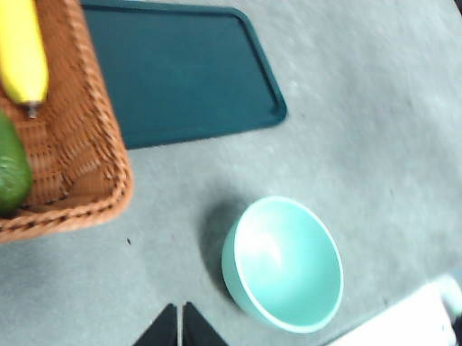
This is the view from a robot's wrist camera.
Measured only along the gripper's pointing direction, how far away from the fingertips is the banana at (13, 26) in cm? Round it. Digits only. 24
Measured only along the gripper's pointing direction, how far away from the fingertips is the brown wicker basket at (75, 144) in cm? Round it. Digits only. 22
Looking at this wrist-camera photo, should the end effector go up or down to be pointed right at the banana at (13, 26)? up
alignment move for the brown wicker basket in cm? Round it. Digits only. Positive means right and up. (-8, 1)
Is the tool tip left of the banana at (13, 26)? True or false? False.
